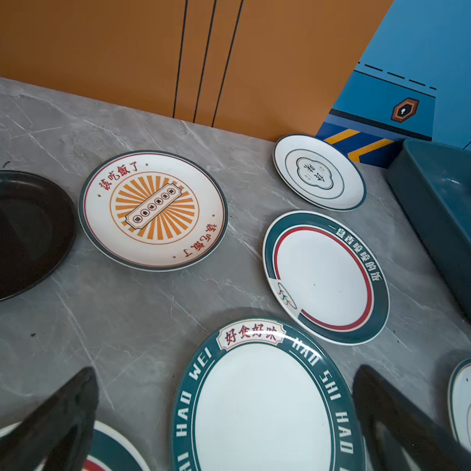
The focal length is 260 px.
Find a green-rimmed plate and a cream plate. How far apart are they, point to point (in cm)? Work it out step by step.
Green-rimmed plate: at (324, 273), depth ≈ 36.8 cm
Cream plate: at (154, 214), depth ≈ 33.5 cm
Gap across the image ≈ 24.0 cm
Depth gap = 36.8 − 33.5 = 3.3 cm
Distance = √(gap across the image² + depth gap²) = √(24.0² + 3.3²) = 24.2 cm
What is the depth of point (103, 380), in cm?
23.1
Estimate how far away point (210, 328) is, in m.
0.282
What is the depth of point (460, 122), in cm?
51.1
